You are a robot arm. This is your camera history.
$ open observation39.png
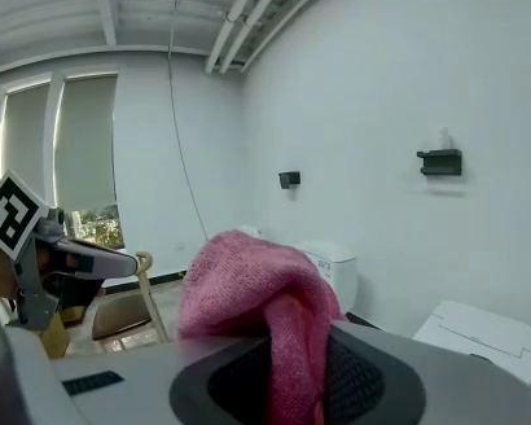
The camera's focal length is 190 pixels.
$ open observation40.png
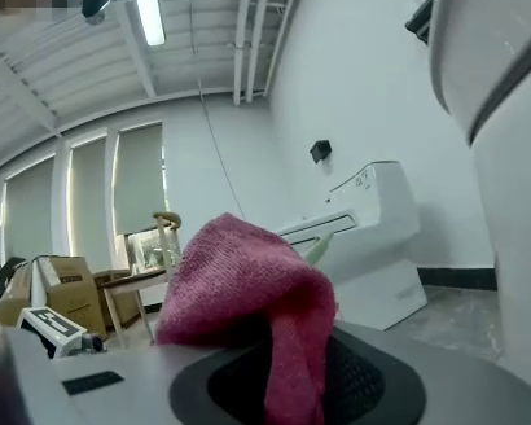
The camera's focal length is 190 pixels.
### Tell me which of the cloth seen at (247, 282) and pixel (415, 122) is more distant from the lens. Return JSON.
{"estimate": "pixel (415, 122)"}

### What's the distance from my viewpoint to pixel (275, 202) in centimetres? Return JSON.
{"estimate_cm": 239.8}

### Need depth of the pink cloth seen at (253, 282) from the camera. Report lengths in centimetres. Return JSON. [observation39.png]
{"estimate_cm": 7.9}

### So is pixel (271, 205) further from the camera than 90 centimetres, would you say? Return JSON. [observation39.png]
{"estimate": true}

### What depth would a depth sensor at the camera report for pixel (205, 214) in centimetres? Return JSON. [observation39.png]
{"estimate_cm": 231.9}

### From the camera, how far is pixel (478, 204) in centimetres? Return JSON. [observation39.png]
{"estimate_cm": 47.6}

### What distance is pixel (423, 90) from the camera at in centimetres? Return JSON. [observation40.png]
{"estimate_cm": 56.9}

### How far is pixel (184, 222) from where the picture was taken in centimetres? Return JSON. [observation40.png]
{"estimate_cm": 228.9}

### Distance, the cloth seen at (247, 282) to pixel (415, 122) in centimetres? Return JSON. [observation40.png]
{"estimate_cm": 96.6}

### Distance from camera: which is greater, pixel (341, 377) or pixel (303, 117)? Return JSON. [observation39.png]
{"estimate": "pixel (303, 117)"}

